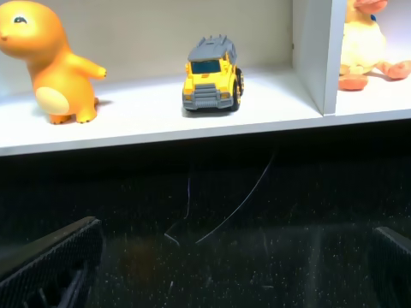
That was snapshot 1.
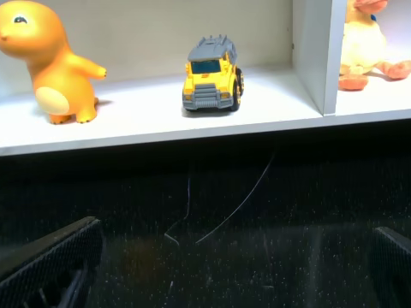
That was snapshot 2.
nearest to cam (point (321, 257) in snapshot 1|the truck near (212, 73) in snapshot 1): point (321, 257) in snapshot 1
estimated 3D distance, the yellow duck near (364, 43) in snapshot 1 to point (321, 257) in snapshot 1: 23.9cm
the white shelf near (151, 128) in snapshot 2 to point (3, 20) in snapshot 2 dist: 17.7cm
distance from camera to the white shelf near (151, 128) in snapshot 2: 30.9cm
